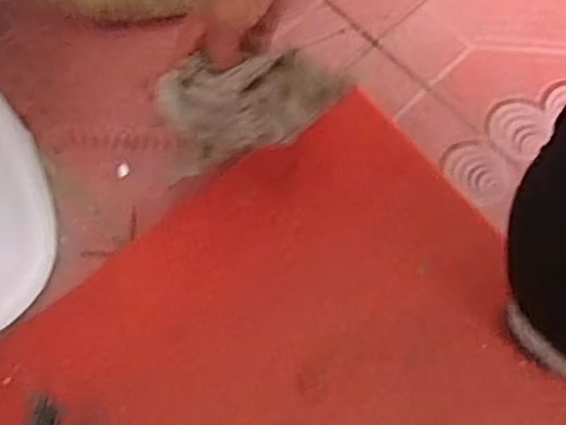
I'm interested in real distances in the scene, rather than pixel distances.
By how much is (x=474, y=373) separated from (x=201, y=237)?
0.803 feet

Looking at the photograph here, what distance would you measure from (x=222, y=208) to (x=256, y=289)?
7.6 centimetres

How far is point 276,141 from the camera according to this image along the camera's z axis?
0.460 m

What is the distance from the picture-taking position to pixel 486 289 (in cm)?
53.1

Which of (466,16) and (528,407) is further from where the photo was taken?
(466,16)

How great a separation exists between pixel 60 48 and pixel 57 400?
31.9 cm

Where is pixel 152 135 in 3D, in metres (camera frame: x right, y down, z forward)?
(-0.116, -0.067, 0.538)

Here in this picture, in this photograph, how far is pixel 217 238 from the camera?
1.683 feet

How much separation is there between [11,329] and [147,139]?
0.647 ft

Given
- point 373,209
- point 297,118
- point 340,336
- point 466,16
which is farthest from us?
point 466,16

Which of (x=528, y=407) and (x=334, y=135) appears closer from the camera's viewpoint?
(x=528, y=407)

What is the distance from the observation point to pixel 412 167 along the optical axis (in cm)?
56.8

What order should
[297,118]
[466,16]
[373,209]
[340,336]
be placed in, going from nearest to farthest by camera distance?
[297,118] → [340,336] → [373,209] → [466,16]

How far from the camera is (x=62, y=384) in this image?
451mm

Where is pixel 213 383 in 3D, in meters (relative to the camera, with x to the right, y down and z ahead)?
(-0.054, 0.134, 0.472)

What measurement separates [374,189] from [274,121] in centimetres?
14.3

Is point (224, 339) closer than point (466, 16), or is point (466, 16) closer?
point (224, 339)

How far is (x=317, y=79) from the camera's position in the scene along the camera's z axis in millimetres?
453

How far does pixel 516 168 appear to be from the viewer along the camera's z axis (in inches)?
22.64

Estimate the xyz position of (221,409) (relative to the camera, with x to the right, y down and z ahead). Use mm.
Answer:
(-48, 153, 468)

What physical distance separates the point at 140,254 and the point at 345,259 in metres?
0.172

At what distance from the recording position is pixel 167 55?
56.4 centimetres

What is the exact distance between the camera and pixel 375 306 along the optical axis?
0.511m
